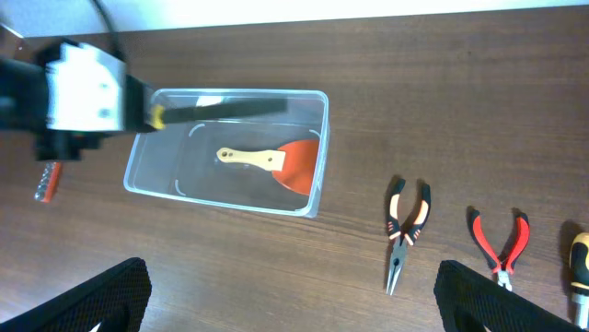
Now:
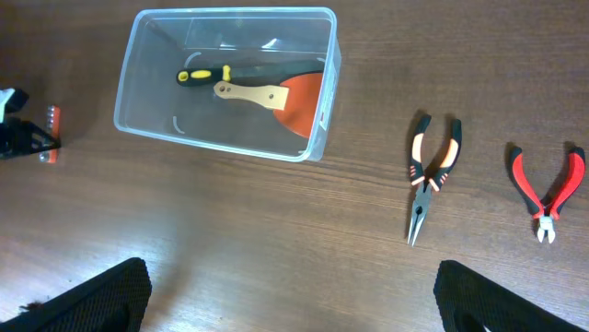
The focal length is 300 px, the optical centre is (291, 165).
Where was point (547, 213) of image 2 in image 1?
[503, 268]
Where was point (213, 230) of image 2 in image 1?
[204, 275]
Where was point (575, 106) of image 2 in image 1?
[517, 179]
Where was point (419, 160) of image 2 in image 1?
[396, 217]
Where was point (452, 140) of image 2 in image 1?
[423, 201]
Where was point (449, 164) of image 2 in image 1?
[421, 222]
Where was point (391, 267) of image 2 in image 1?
[371, 317]
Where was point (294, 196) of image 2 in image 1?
[284, 246]
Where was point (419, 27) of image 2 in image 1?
[394, 109]
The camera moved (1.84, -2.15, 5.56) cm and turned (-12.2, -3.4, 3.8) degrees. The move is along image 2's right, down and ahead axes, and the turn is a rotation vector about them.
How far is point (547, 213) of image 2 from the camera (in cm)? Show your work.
Match in image 1: (503, 268)
Lens distortion: small
Corrected for the turn = (503, 268) rotated by (12.2, 3.4, -3.8) degrees = (525, 189)
Shift in y = 189 - 213 = -24 px
Pixels from centre = 189 - 165 = 24 px
Depth = (focal length · move down - pixels from centre · move ahead) / shift = (300 · (-2.15) - 24 · 5.56) / (-24) = (-645 - 133.44) / (-24) = -778.44 / (-24) = 32.4 cm
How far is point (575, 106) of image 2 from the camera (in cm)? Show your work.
Match in image 1: (517, 179)
Lens distortion: small
Corrected for the turn = (517, 179) rotated by (12.2, 3.4, -3.8) degrees = (549, 97)
Shift in x = 549 - 575 = -26 px
Pixels from centre = 549 - 291 = 258 px
Depth = (focal length · move right - pixels from centre · move ahead) / shift = (300 · 1.84 - 258 · 5.56) / (-26) = (552 - 1434.48) / (-26) = -882.48 / (-26) = 33.9 cm
